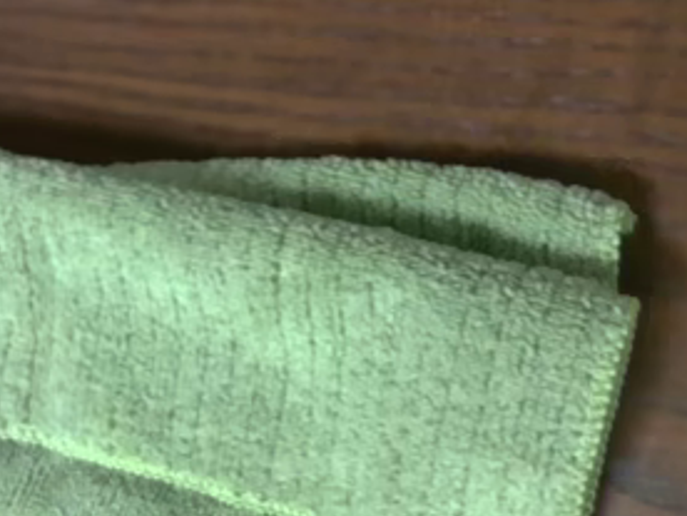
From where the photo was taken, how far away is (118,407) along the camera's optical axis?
210mm

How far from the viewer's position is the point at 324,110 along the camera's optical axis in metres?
0.205

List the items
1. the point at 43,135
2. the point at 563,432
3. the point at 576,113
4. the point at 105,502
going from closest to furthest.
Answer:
the point at 563,432, the point at 576,113, the point at 105,502, the point at 43,135

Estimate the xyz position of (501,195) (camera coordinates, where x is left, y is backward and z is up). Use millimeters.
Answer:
(-34, -171, 13)

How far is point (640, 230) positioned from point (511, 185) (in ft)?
0.099

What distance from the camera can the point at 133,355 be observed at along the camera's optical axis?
8.14 inches

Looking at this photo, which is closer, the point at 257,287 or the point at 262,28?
the point at 257,287

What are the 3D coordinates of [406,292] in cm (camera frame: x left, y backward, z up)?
(-1.4, -16.9, -0.7)

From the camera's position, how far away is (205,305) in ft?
0.634

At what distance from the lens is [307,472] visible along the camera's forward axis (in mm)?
187

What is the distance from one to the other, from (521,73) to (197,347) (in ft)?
0.322

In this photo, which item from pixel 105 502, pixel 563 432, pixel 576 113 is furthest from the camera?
pixel 105 502

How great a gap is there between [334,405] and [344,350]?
0.013 m

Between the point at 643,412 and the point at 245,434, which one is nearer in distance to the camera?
the point at 643,412

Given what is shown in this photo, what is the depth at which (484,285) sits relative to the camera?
16.3 cm

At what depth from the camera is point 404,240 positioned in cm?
17.5

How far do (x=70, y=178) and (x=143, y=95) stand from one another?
33 millimetres

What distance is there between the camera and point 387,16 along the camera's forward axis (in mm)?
199

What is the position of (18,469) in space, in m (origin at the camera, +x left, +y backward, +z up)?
(0.083, -0.225, -0.056)

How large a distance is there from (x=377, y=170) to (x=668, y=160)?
6.4 cm

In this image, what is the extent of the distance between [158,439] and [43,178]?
68 mm

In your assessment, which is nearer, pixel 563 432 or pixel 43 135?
pixel 563 432

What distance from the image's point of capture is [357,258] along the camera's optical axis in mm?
174
